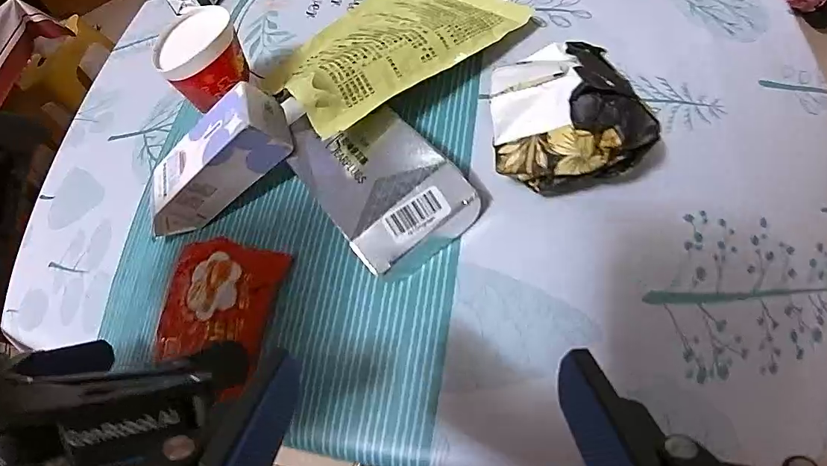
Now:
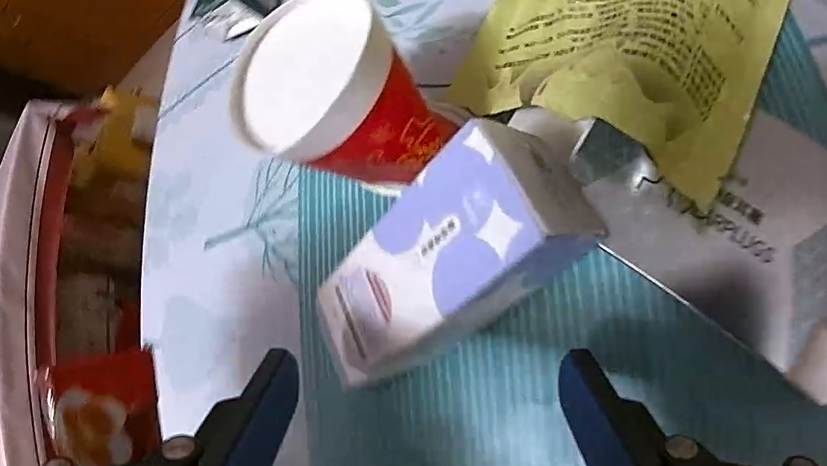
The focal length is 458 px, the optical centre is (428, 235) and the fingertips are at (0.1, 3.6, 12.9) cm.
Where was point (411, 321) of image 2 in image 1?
[189, 167]
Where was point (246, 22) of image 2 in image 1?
[192, 8]
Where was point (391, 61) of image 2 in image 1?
[227, 46]
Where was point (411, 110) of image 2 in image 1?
[227, 72]
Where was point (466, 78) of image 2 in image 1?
[277, 75]
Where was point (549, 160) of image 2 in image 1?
[275, 109]
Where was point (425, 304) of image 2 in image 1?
[197, 158]
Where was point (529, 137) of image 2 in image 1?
[276, 102]
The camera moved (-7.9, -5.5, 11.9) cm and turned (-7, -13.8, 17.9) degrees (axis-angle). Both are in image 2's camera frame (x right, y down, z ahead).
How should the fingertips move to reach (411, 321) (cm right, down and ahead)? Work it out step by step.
In image 1: (189, 167)
Lens distortion: large, but it has little effect on this depth
Without the rotation = (189, 167) rotated by (7, 13.8, -17.9) degrees = (295, 174)
Disparity in y = 174 - 321 = -147 px
Pixels from centre = 174 - 235 = -61 px
Depth = (focal length × move down - pixels from centre × move ahead) / disparity = (458 × (-5.5) - (-61) × 11.9) / (-147) = (-2519 - (-725.9)) / (-147) = -1793.1 / (-147) = 12.2 cm
Right of the camera = (x - centre x) × depth / focal length = (411 - 428) × 12.2 / 458 = -0.5 cm
Down from the camera = (y - centre y) × depth / focal length = (321 - 235) × 12.2 / 458 = 2.3 cm
From the fingertips = (right, down, depth) - fingertips = (-0.5, 2.3, 12.2) - (0.1, 3.6, 12.9) = (-0.6, -1.3, -0.7) cm
Would closing now pinch that exact spot? maybe
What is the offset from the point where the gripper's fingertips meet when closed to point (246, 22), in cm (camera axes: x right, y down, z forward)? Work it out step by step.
In image 1: (192, 8)
Lens distortion: too large to triangulate
Depth ≈ 25.9 cm
Right of the camera ≈ -11.9 cm
Down from the camera ≈ -13.9 cm
From the fingertips = (right, down, depth) - fingertips = (-11.9, -13.9, 25.9) - (0.1, 3.6, 12.9) = (-12.0, -17.5, 13.0) cm
Would closing now pinch that exact spot? no
